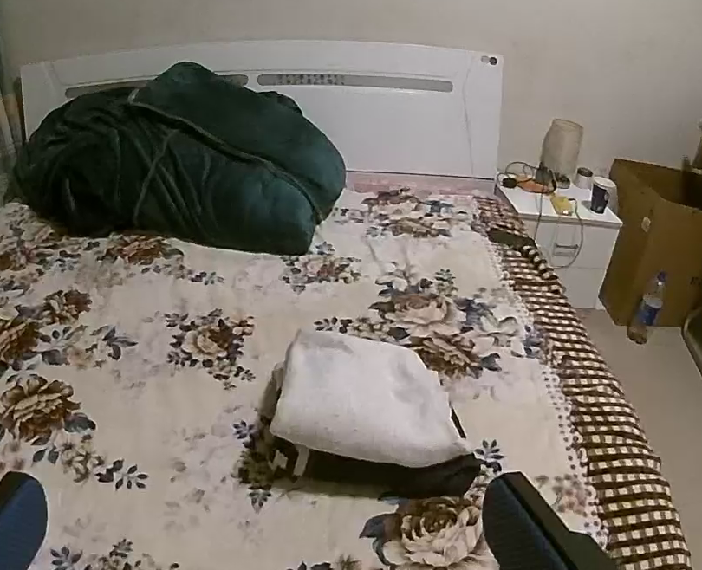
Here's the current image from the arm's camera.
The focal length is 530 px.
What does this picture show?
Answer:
It shows a bed with a floral cover, a bundled dark green blanket near the headboard, a small stack of folded white and black cloth items, and a cluttered white bedside table next to a brown box and a plastic bottle.
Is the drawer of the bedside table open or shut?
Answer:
The drawer of the bedside table is shut.
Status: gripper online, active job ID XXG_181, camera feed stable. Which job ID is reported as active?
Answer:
The active job ID is XXG_181.
How far is pixel (429, 69) from me, looking through this camera? Measure in feet. Format: JSON
Answer:
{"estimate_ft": 5.8}
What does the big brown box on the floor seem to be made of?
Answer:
It seems to be made of cardboard.
Who's farther from the camera here, the dark green duvet at pixel (172, 157) or pixel (264, 66)? Format: JSON
Answer:
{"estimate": "pixel (264, 66)"}
distance from camera to the white headboard at pixel (397, 105)? Measure in feet. Format: JSON
Answer:
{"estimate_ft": 5.9}
Looking at this photo, is the spot at pixel (380, 469) farther from the camera than pixel (364, 100)? Format: JSON
Answer:
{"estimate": false}
